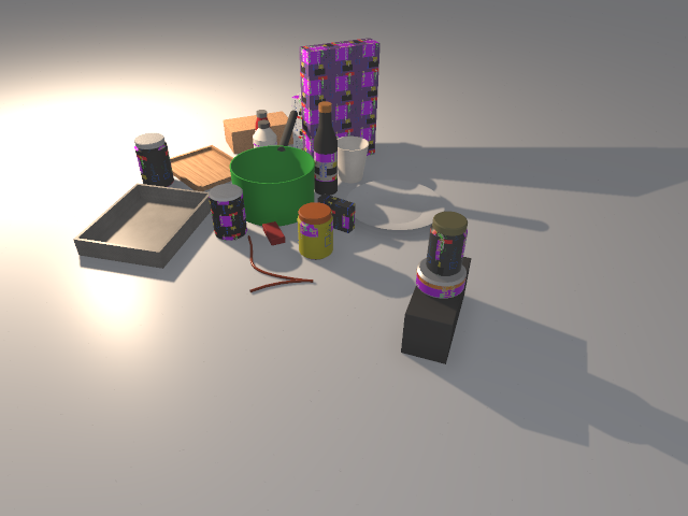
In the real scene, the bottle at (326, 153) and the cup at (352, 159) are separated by 0.10 metres, point to point.
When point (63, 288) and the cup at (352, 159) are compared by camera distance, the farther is the cup at (352, 159).
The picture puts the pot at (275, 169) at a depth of 1.37 metres.
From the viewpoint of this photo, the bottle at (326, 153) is 1.29 metres away.
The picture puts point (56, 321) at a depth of 0.98 metres.
